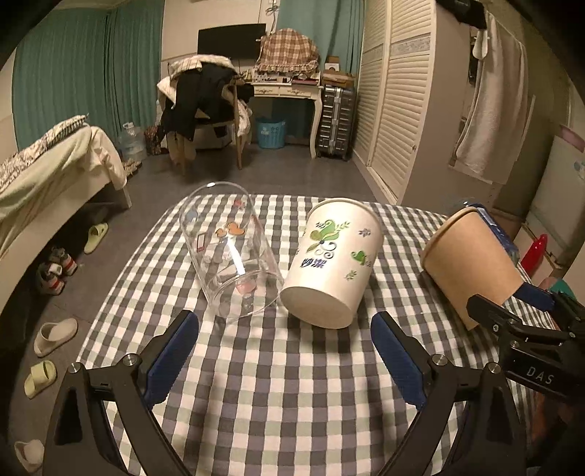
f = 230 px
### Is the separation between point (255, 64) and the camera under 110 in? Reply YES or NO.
YES

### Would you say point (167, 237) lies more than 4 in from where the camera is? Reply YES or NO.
YES

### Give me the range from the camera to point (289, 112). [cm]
199.0 cm

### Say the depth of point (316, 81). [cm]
155.1 cm

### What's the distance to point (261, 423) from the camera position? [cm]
10.6 cm

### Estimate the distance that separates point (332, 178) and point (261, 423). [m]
1.731 m

